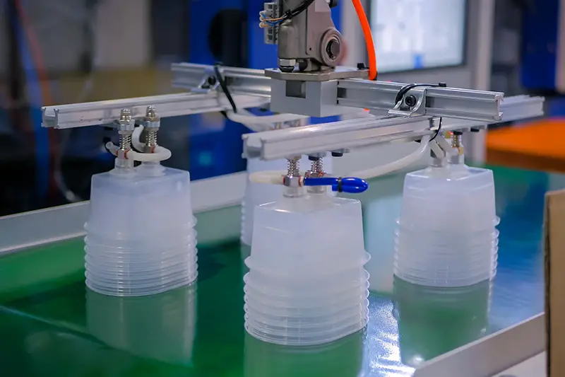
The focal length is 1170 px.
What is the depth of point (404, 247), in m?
1.358
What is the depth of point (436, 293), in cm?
133.0
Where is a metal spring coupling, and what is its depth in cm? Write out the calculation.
Position in the image: (151, 128)
Edge pixels: (150, 152), (152, 106)
Size in pixels = √((152 - 150)² + (152 - 106)²) = 46 px
Real size ≈ 5.2 cm
Depth = focal length × real size / size in pixels = 1170 × 5.2 / 46 = 132.3 cm
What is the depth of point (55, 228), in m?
1.528
